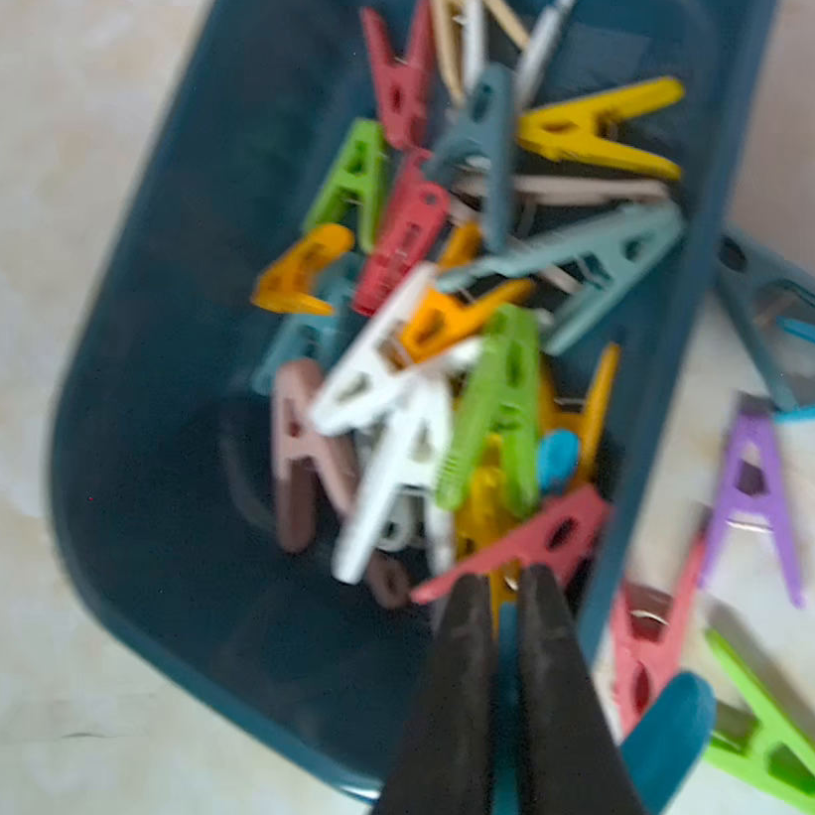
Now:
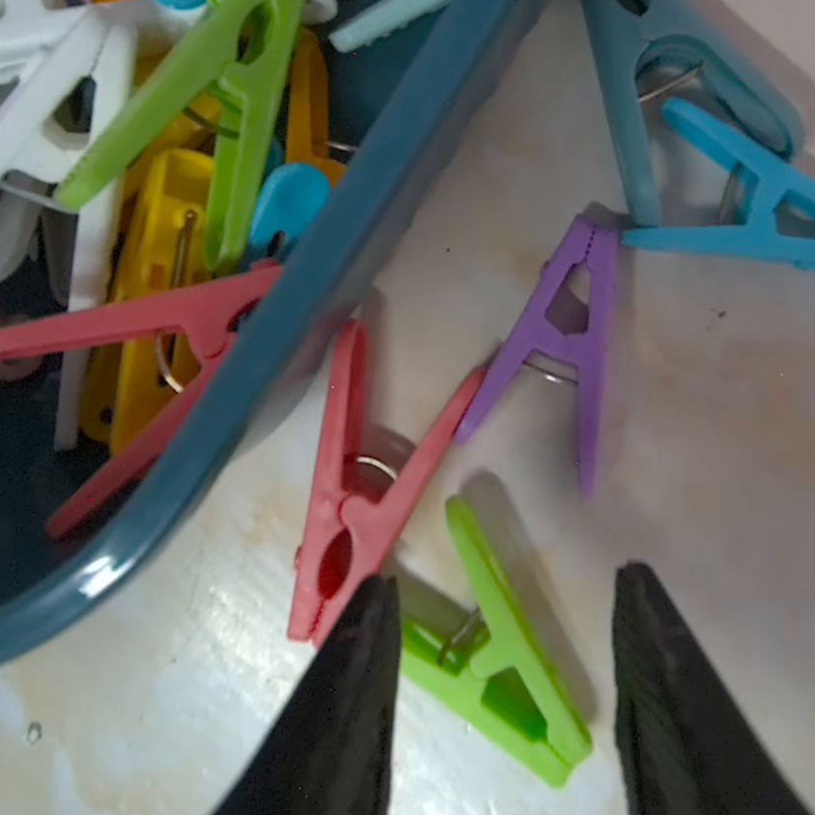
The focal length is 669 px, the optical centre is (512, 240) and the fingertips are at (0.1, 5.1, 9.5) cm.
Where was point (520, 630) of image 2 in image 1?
[780, 715]
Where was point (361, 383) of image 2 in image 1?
[622, 559]
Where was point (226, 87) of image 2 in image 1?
[508, 403]
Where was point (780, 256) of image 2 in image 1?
out of view
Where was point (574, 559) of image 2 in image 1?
[803, 656]
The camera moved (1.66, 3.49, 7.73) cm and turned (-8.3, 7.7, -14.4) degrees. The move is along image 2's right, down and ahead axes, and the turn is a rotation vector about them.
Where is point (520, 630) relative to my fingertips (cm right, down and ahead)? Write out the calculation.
Same point in image 1: (780, 715)
Lens distortion: small, but non-square pixels can throw off triangulation
Depth by eye ~ 12.5 cm
Right of the camera ~ 0.2 cm
Down from the camera ~ 6.8 cm
Offset = (right, down, depth) - fingertips = (0.2, 6.8, 12.5) - (0.1, 5.1, 9.5) = (0.1, 1.7, 3.0) cm
Would closing now pinch that exact spot? no
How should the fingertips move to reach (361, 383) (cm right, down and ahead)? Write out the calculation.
Same point in image 1: (622, 559)
Lens distortion: small
Corrected for the turn = (622, 559) rotated by (8.3, -7.7, 14.4) degrees = (463, 452)
Parallax in x = 463 - 361 = 102 px
Pixels from centre = 463 - 512 = -49 px
Depth = (focal length * move right - pixels from centre * move ahead) / parallax = (669 * 1.66 - (-49) * 7.73) / 102 = (1110.54 - (-378.77)) / 102 = 1489.31 / 102 = 14.6 cm
Right of the camera ~ -3.3 cm
Down from the camera ~ 2.9 cm
Offset = (right, down, depth) - fingertips = (-3.3, 2.9, 14.6) - (0.1, 5.1, 9.5) = (-3.4, -2.2, 5.1) cm
Would closing now pinch that exact spot? no
